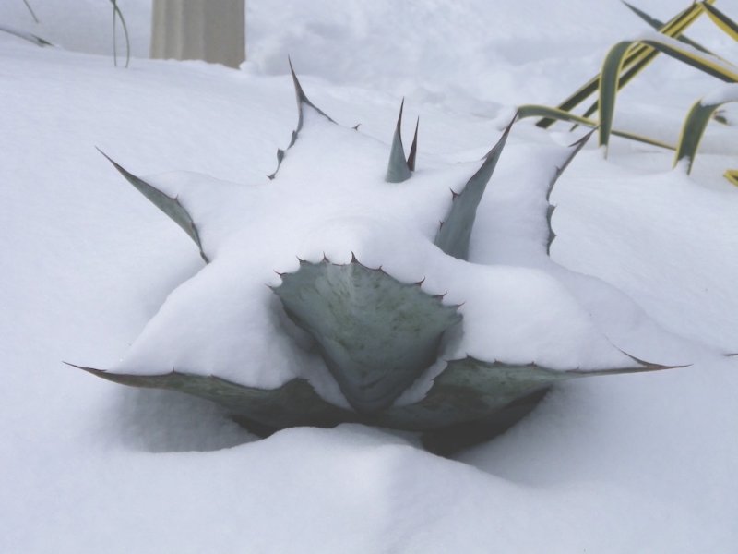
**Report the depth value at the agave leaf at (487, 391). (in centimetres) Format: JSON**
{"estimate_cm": 109.4}

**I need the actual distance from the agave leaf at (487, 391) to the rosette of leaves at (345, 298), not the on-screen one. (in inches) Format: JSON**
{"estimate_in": 6.2}

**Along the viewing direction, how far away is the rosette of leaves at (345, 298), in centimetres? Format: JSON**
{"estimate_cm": 104.1}

